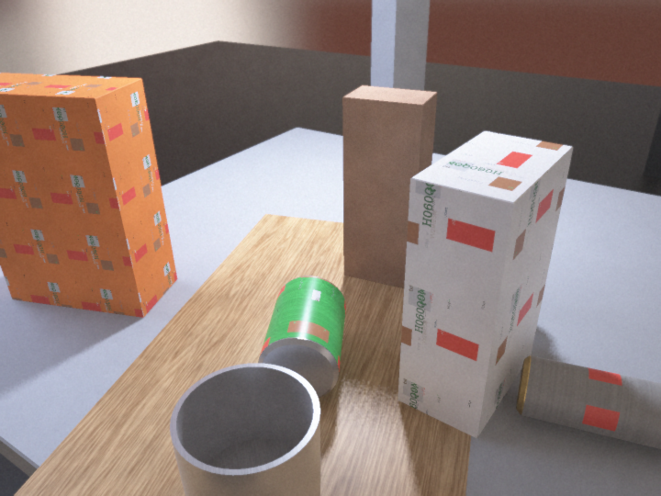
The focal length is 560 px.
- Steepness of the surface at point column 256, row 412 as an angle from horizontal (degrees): 89
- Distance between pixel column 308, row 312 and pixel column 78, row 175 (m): 0.274
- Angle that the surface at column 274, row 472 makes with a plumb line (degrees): 0
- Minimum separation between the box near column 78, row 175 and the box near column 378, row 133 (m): 0.212
